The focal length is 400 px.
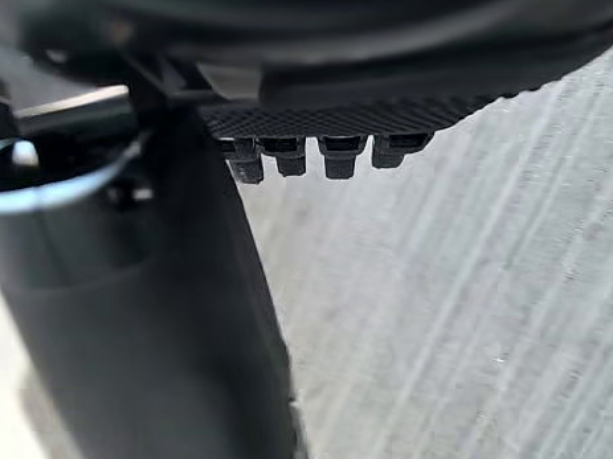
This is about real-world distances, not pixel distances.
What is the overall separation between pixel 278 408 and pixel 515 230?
1.807 ft

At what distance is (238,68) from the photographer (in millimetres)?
52

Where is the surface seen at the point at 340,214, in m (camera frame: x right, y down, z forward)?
(0.060, -0.026, 0.701)

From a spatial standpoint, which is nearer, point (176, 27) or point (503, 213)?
point (176, 27)

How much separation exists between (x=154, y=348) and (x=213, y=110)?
0.04 metres

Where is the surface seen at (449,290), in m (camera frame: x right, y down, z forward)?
(0.207, 0.088, 0.574)

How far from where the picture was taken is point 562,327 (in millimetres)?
488

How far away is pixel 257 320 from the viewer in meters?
0.06

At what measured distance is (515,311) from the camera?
520mm

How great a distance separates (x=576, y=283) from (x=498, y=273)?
90mm

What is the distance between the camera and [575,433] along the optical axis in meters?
0.46

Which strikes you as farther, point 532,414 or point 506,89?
point 532,414

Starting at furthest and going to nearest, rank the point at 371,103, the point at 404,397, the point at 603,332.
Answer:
the point at 404,397, the point at 603,332, the point at 371,103

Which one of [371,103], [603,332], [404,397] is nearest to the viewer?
[371,103]

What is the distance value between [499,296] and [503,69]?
54.7cm

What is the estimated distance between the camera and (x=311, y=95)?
0.06 m

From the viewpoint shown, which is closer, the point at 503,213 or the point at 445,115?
the point at 445,115

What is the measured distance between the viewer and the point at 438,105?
0.226 ft

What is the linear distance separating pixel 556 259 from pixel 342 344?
34.1 cm

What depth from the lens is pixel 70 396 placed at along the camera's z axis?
0.175 ft

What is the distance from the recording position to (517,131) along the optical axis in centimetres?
55.3

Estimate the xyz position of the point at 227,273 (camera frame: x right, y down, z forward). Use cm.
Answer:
(-1.2, 0.6, 5.8)

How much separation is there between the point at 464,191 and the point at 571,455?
360mm
